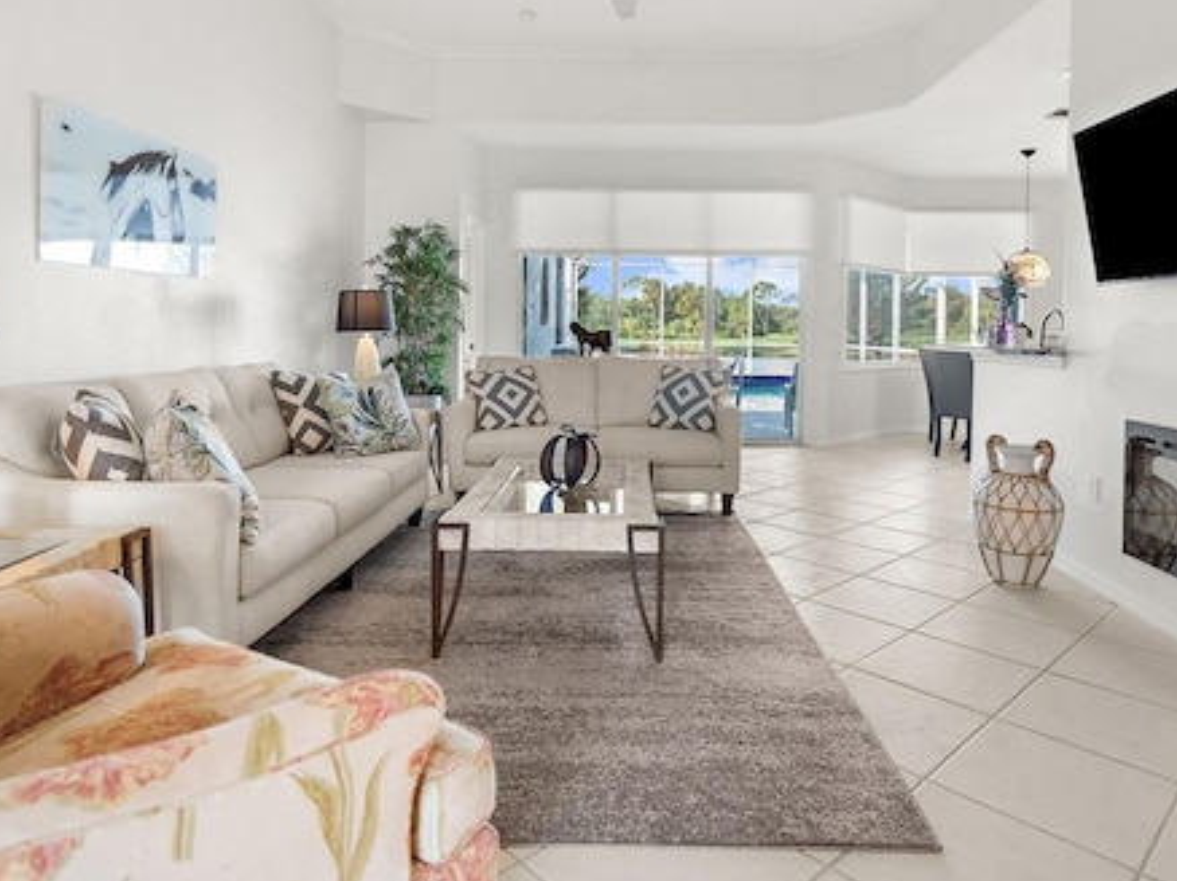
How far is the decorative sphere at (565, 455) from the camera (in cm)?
319.1
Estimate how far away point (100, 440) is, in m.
2.492
